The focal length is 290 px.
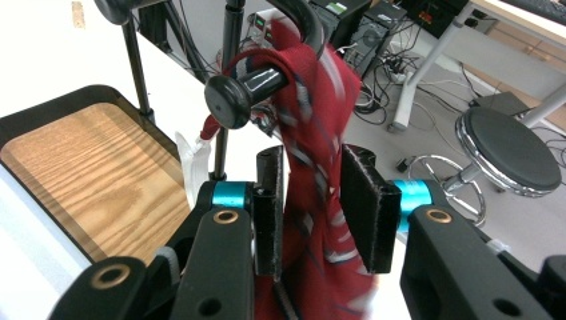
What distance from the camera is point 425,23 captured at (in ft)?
7.745

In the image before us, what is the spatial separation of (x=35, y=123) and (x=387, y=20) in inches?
59.56

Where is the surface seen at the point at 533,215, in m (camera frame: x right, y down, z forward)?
(1.211, 0.270, 1.391)

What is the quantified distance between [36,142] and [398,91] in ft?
5.695

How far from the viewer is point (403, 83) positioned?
1720 millimetres

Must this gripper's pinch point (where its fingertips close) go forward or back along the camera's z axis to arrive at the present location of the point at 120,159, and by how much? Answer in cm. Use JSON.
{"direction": "forward", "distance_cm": 13.1}

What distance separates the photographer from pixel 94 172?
0.230 meters

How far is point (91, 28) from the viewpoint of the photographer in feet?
1.213

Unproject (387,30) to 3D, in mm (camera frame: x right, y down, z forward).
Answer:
(499, -617, 1372)

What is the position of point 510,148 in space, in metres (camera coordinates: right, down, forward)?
(0.670, -0.032, 0.846)

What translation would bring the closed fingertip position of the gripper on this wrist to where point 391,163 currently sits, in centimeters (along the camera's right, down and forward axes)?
(48.9, 1.1, 121.1)

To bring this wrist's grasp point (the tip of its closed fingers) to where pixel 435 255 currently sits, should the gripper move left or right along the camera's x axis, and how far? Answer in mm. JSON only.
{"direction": "right", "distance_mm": 21}

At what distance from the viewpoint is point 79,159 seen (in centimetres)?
23.4

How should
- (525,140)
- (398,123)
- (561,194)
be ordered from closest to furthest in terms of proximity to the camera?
(525,140)
(398,123)
(561,194)

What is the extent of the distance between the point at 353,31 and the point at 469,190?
0.935m

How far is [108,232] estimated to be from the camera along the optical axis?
20.7 centimetres

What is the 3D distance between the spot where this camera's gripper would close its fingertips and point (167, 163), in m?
0.177

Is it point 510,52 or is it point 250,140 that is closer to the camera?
point 250,140

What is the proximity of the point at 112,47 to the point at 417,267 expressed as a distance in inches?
15.23

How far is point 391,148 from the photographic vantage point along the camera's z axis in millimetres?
1382

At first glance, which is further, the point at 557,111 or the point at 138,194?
the point at 557,111

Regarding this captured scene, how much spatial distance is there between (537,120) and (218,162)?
181.5 centimetres

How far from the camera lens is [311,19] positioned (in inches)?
3.66

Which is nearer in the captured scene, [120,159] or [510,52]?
[120,159]

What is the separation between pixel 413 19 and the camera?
2408 millimetres

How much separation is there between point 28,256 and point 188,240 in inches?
7.88

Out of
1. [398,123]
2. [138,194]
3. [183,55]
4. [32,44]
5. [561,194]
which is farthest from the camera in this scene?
[561,194]
